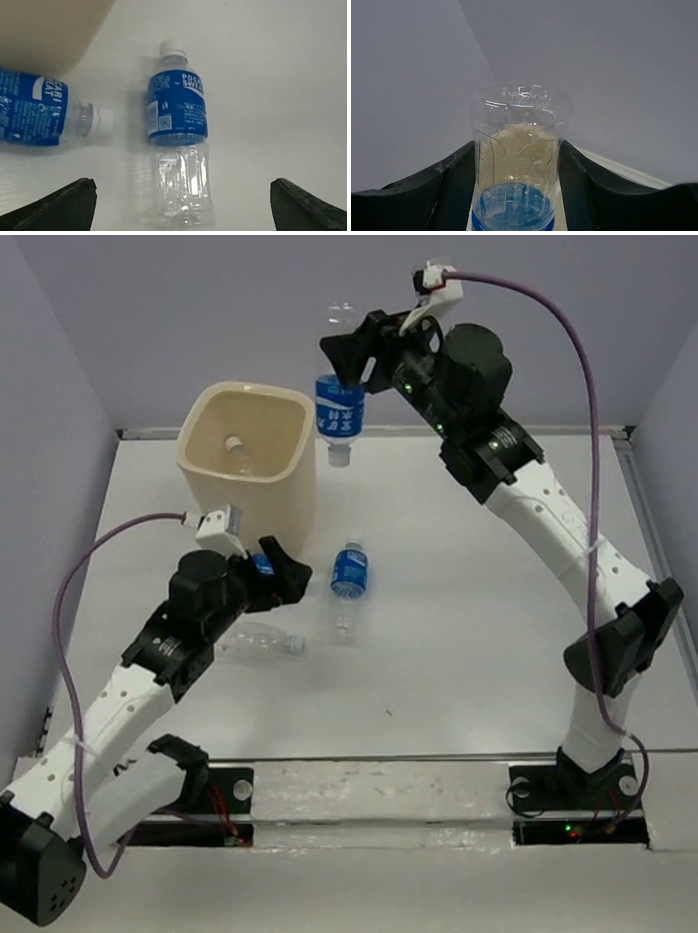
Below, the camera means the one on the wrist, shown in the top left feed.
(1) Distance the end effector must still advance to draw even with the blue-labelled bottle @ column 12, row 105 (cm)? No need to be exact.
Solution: 9 centimetres
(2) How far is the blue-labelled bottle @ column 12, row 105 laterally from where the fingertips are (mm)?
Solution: left by 131 millimetres
